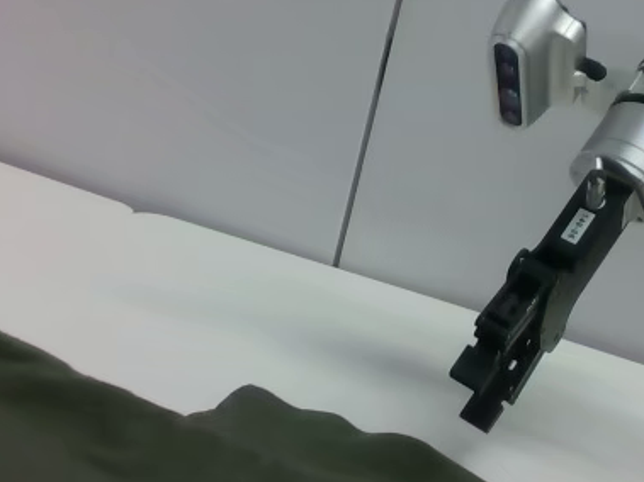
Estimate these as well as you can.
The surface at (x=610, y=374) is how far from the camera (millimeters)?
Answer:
It's about 767 mm away.
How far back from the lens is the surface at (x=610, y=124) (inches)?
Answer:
That's 22 in.
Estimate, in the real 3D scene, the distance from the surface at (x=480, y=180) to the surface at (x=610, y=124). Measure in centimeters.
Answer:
~27 cm
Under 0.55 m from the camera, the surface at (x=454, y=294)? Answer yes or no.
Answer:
No.
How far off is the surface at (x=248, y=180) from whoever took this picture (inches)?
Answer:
Roughly 35 in.
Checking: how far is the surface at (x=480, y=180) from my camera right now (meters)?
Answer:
It's roughly 0.83 m from the lens.
